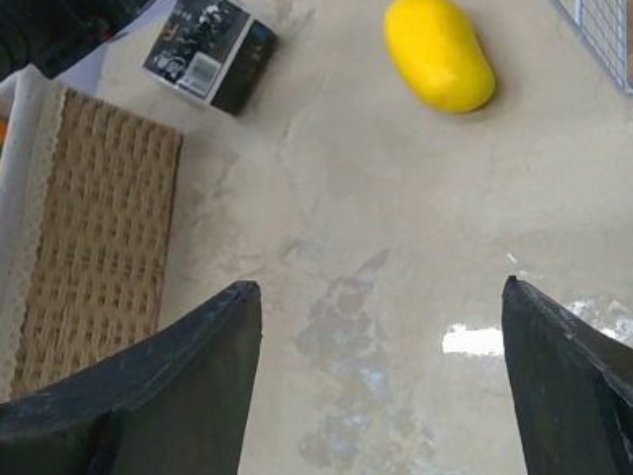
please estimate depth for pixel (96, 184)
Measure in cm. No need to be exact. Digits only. 66
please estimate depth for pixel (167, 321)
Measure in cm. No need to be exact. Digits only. 68
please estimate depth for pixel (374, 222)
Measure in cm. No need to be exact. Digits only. 51
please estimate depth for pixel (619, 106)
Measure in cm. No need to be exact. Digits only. 39
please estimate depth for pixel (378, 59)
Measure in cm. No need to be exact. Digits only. 56
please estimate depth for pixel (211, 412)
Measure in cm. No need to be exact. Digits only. 11
